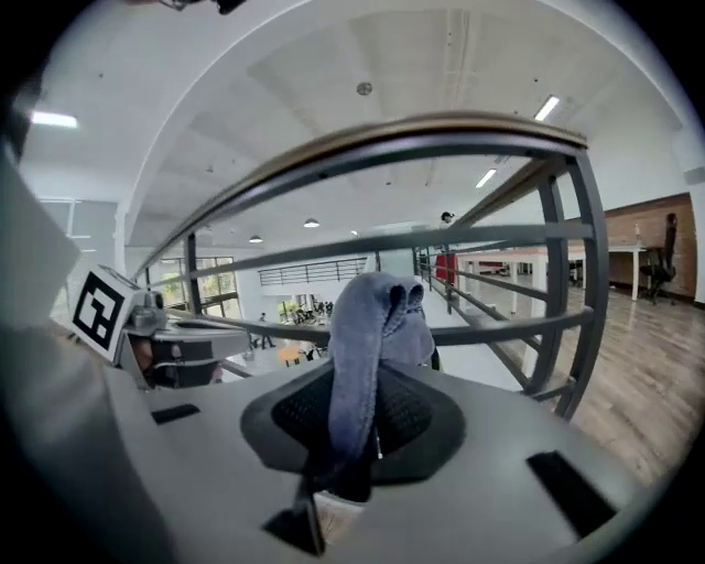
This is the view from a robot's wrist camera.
please estimate depth for pixel (209,196)
(in meters) No need to be exact.
Answer:
4.0
Which one is more distant from the lens: pixel (326,131) or pixel (334,186)?
Answer:
pixel (334,186)
I want the one farther from the camera, pixel (344,279) or pixel (408,206).
Answer:
pixel (344,279)
Is pixel (264,295) or is pixel (266,142) the farther one from the camera?
Answer:
pixel (264,295)
Q: distance between pixel (266,142) and pixel (326,131) (meters)? No need to be exact.
Answer:
1.4
